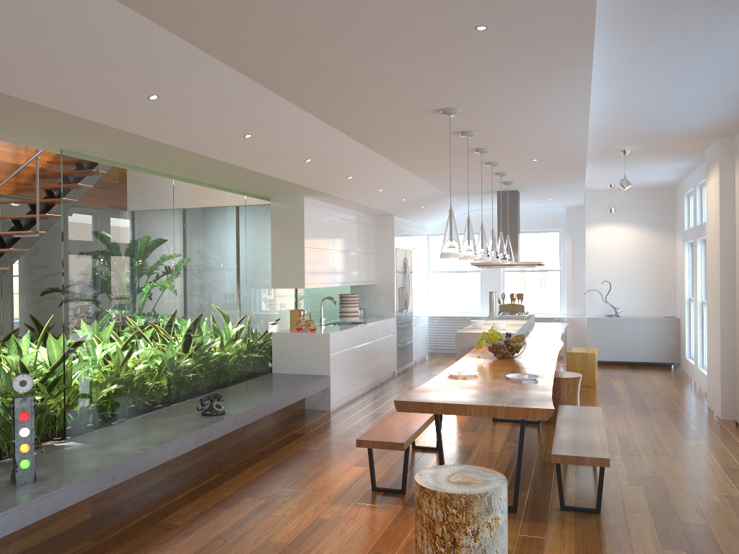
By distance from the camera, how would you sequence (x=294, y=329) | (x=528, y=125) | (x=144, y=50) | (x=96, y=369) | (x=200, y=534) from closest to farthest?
(x=144, y=50) → (x=200, y=534) → (x=96, y=369) → (x=528, y=125) → (x=294, y=329)

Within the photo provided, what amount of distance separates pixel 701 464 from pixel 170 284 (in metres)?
4.32

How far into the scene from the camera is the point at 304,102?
4.04m

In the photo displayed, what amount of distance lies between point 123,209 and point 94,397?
136 centimetres

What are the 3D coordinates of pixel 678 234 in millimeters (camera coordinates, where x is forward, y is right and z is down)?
(9522, 4601, -628)

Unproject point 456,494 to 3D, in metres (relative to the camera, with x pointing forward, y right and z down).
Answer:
(3.00, 0.41, 1.02)

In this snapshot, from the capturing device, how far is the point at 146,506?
3991mm

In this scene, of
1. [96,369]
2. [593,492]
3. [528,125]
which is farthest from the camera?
[528,125]

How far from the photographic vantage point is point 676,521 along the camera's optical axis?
144 inches

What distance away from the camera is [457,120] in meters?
4.56

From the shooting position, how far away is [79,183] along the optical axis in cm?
429

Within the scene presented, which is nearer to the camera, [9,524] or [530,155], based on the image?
[9,524]

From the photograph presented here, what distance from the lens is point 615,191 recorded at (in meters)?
10.1

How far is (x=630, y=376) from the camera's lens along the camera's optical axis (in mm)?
8678

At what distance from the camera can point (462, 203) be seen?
9.99 m

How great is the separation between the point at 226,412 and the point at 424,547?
7.57 feet

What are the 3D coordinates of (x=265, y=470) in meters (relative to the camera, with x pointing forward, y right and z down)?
(4.69, -0.76, 1.42)

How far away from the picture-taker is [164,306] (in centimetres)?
516

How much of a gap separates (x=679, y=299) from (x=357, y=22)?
8320 mm

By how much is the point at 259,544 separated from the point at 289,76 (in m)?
2.53

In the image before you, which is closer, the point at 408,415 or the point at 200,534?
the point at 200,534

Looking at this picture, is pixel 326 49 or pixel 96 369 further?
pixel 96 369

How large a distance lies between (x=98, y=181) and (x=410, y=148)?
2.57m
